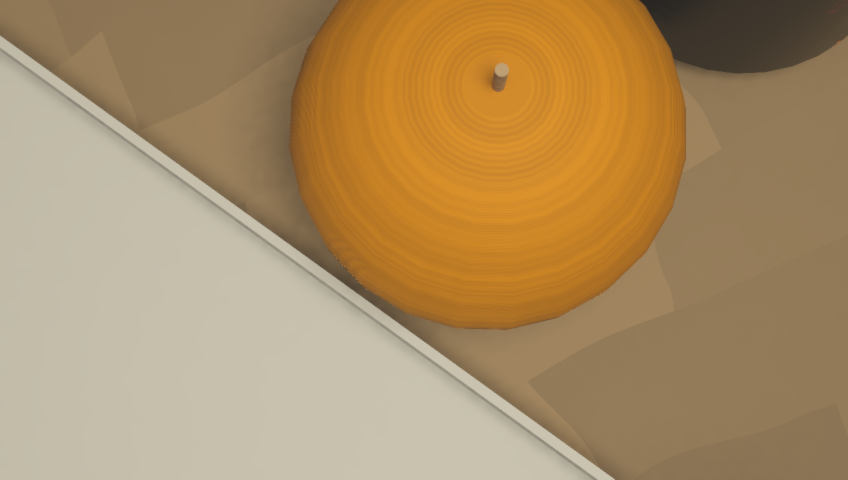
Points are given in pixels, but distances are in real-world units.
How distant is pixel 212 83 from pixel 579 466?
12.8 cm

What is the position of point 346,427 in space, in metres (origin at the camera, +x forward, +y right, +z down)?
(0.296, -0.018, 0.044)

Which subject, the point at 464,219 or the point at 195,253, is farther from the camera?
the point at 195,253

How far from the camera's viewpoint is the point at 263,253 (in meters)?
0.302

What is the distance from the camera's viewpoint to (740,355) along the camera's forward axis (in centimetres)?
30.2

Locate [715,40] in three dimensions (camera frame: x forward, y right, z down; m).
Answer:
(0.286, 0.066, -0.045)

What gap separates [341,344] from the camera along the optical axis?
299 millimetres

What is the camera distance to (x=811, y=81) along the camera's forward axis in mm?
312

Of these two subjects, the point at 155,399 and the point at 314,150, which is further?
the point at 155,399

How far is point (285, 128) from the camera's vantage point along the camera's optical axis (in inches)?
12.19

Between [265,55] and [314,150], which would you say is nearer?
[314,150]

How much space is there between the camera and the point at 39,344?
0.299 metres

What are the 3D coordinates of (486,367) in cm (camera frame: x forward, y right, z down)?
(30.1, 1.5, 3.1)

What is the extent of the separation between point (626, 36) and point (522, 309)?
0.057 m

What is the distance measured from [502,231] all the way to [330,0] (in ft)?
0.347

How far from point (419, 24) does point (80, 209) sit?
111 millimetres

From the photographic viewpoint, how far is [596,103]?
0.768ft

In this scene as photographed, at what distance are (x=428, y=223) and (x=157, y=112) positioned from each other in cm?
10.4

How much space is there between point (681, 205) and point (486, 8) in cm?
9.5

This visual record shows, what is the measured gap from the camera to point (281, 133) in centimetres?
30.9

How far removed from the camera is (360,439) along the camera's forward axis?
0.970 feet
